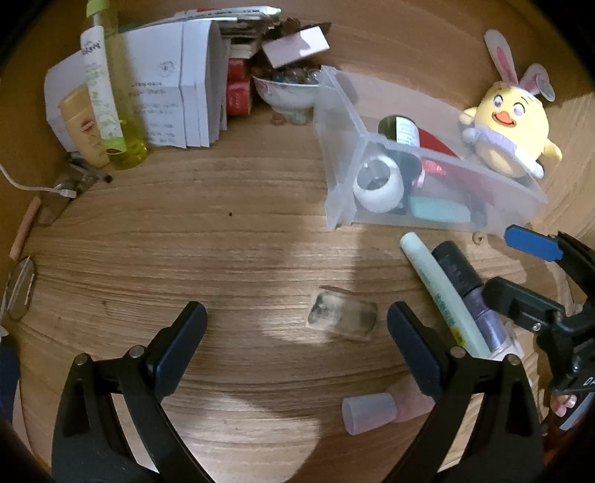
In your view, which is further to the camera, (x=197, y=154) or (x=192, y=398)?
(x=197, y=154)

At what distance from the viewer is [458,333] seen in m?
0.098

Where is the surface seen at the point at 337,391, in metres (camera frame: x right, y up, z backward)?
(0.021, -0.081, -0.101)

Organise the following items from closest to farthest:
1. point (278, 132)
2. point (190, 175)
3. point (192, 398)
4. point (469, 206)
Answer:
point (192, 398) → point (469, 206) → point (190, 175) → point (278, 132)

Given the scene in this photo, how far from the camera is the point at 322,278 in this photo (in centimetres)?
14.0

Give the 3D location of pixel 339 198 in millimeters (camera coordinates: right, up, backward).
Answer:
(27, 26, -139)

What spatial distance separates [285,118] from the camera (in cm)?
24.9

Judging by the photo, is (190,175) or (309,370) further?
(190,175)

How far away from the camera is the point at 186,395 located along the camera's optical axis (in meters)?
0.090

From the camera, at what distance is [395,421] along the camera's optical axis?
8.4cm

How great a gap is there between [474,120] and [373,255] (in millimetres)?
274

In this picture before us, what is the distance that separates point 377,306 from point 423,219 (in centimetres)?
8.7

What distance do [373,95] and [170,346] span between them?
11.04 inches

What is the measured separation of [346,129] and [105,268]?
0.188 m

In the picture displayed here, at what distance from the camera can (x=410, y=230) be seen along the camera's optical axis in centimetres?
17.1

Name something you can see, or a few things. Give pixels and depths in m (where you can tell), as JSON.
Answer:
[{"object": "cable", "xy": [22, 186]}, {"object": "yellow chick plush", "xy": [510, 126]}, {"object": "yellow-green bottle", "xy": [123, 123], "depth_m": 0.147}, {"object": "small clear block", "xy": [342, 320]}, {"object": "clear bin", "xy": [335, 178]}]

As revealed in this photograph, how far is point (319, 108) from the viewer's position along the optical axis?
205 mm

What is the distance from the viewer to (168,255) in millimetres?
135
